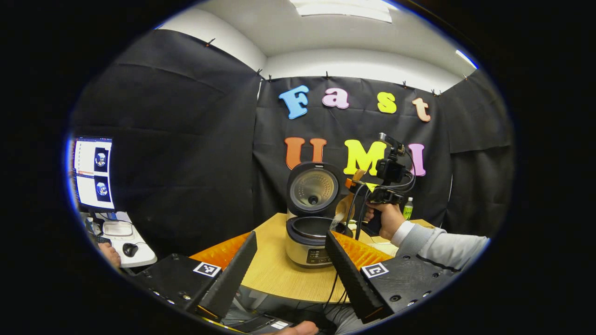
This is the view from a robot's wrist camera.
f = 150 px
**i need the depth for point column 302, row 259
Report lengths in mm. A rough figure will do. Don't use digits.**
three hundred ninety-six millimetres

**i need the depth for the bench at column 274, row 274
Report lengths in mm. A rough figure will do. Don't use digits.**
three hundred sixty millimetres

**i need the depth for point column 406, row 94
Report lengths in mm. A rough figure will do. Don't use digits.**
nine hundred eighty-six millimetres

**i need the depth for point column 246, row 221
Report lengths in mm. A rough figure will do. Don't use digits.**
one thousand one hundred twenty-one millimetres

